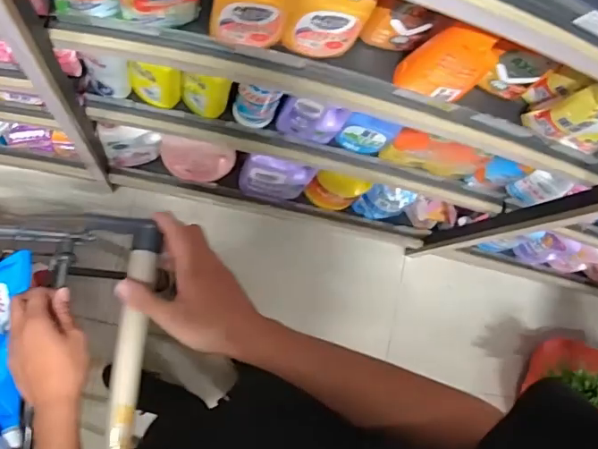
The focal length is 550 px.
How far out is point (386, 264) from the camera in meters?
1.586

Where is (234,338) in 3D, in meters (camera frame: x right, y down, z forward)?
(-0.059, 0.105, 0.497)

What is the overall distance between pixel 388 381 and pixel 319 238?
111.9cm

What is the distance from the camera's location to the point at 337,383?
469 millimetres

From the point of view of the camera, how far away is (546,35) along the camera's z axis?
1.651 ft

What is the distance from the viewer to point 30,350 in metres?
0.478

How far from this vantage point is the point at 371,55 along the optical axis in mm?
757

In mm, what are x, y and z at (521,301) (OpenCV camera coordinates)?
(782, 260, 1808)

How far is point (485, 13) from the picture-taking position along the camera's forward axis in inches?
18.91

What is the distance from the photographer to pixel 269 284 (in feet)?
5.418

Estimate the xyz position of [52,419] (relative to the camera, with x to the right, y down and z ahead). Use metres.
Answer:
(-0.230, 0.182, 0.457)

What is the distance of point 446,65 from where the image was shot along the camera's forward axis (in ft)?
2.181

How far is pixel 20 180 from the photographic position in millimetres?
1434

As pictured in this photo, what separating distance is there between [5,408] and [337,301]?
44.10 inches
